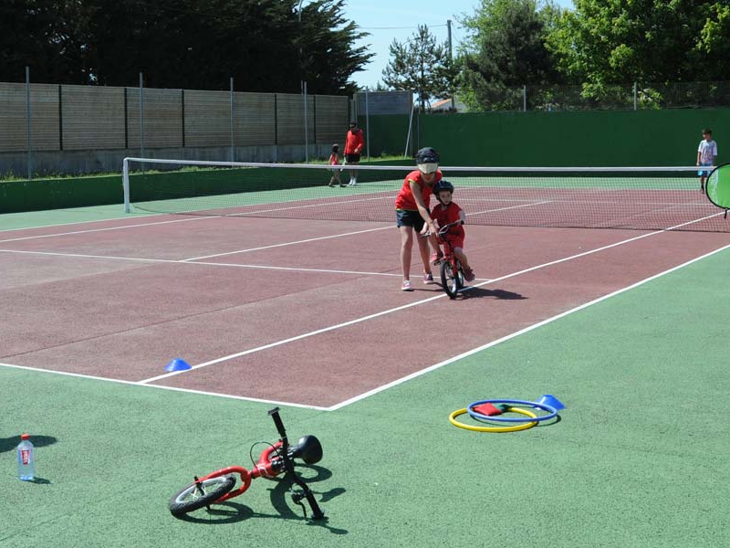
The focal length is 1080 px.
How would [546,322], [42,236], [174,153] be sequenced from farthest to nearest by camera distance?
[174,153], [42,236], [546,322]

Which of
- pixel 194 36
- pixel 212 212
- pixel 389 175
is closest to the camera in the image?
pixel 212 212

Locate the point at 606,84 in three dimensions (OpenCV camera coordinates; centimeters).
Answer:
(1164, -913, 5247)

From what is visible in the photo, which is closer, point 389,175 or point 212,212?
point 212,212

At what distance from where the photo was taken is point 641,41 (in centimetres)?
5034

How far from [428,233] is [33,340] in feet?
14.5

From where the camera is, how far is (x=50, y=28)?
41.2 m

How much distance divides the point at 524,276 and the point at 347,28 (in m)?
44.6

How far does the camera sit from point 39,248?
1715 cm

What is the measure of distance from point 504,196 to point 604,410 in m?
22.6

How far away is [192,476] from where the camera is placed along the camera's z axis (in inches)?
225

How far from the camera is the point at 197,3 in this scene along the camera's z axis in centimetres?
4736

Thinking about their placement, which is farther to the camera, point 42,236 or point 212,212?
point 212,212

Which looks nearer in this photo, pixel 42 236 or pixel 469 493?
pixel 469 493

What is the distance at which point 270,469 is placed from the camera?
544 centimetres

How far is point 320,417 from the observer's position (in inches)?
272

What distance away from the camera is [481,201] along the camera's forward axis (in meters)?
27.6

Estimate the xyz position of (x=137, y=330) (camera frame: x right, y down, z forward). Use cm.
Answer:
(-213, 52, 1004)

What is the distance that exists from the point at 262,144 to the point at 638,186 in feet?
42.4

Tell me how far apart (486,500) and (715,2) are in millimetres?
46924

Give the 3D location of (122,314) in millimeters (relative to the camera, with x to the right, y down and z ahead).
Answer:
(-2458, 412, 10910)

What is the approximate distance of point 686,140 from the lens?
131 ft

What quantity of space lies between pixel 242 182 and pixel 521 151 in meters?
15.0
